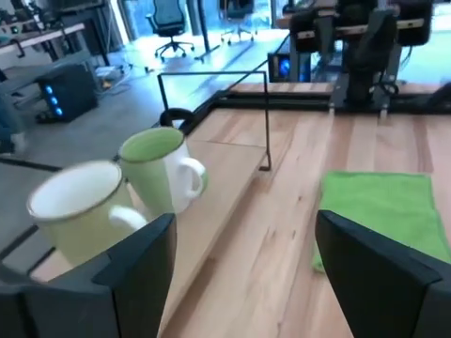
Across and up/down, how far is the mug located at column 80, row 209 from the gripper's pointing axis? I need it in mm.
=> left: 145 / down: 82
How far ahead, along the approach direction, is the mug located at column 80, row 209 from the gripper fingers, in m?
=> 0.172
